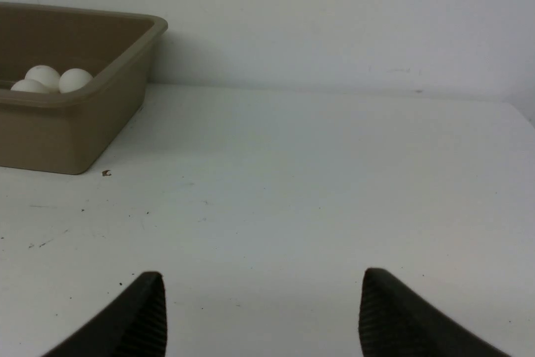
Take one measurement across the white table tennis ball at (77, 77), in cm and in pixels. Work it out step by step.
Physical span ≈ 3.5 cm
Edges: (59, 84), (89, 74)
Span in the image = sqrt((89 - 59)^2 + (84 - 74)^2) = 32 px
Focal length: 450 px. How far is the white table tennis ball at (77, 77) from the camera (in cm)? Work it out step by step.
Depth = focal length * physical span / span in the image = 450 * 3.5 / 32 = 49.2 cm
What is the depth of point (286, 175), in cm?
42.7
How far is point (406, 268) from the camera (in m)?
0.333
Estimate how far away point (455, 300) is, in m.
0.311
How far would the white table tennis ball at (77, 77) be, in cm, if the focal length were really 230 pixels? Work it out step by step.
Depth = focal length * physical span / span in the image = 230 * 3.5 / 32 = 25.2 cm
